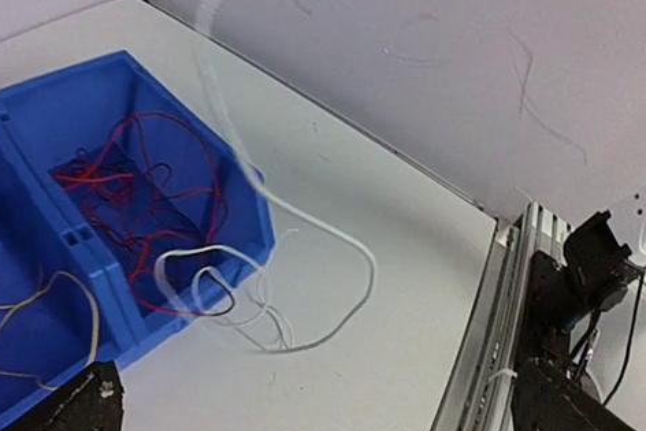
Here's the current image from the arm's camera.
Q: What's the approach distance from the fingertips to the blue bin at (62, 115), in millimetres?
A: Something like 316 millimetres.
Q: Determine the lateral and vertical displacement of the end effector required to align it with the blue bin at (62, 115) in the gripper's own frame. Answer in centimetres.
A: Move the gripper 24.6 centimetres to the left and 4.8 centimetres down.
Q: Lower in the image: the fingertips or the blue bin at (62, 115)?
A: The fingertips are lower in the image.
